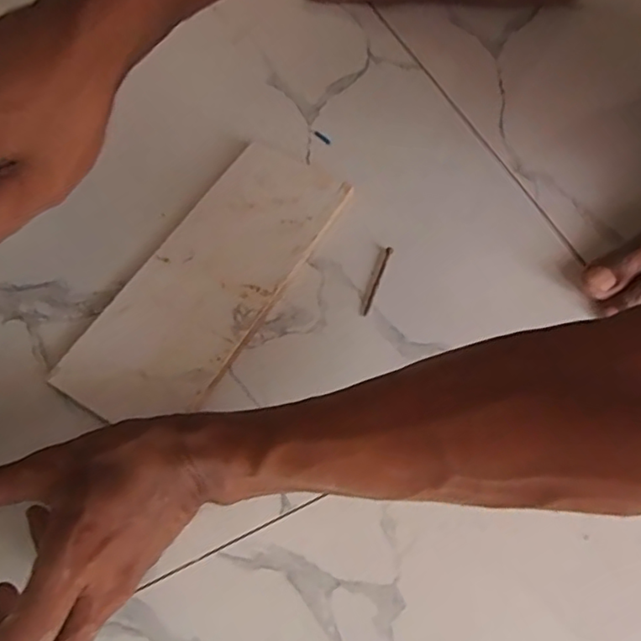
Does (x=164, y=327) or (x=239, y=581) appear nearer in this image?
(x=239, y=581)

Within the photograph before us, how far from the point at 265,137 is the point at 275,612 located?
1.084ft

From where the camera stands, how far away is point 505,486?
234mm

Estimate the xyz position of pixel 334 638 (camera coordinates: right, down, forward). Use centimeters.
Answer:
(0.7, 16.6, 30.9)

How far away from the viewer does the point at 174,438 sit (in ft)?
0.985

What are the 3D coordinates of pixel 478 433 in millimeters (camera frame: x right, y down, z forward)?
(63, 45, 234)

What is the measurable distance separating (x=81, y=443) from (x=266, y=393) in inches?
4.48

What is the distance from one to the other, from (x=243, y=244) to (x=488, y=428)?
0.232m

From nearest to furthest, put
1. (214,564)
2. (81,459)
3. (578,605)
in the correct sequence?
(81,459) < (214,564) < (578,605)

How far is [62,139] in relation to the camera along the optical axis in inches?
10.46

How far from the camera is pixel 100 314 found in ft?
1.286

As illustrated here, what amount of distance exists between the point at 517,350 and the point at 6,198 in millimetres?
234

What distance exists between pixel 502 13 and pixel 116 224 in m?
0.382

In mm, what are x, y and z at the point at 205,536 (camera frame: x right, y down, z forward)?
(-64, 121, 331)

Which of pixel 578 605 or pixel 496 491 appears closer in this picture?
pixel 496 491

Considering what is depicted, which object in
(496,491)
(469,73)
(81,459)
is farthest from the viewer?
(469,73)

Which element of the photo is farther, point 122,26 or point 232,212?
point 232,212

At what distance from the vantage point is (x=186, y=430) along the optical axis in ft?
0.993

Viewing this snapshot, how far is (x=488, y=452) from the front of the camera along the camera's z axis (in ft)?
0.759

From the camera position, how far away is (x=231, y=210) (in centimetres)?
42.1

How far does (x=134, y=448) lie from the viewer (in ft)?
0.960

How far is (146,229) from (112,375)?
0.120 m

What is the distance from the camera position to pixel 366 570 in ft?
1.050
